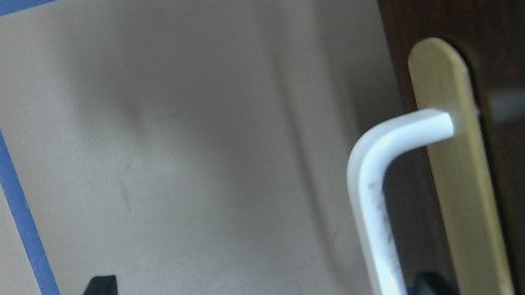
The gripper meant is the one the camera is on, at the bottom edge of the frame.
left/right distance from the fingertips to the white bar handle seen at (398,136)
In m, please.
right 0.047 m
For the white bar handle seen at (398,136), give the up-or-down offset from the gripper's boresight in the wrist image. In m, please.
up 0.049 m
Robot, how far forward along the gripper's axis is the white bar handle seen at (398,136) from your fingertips in m?
0.007 m
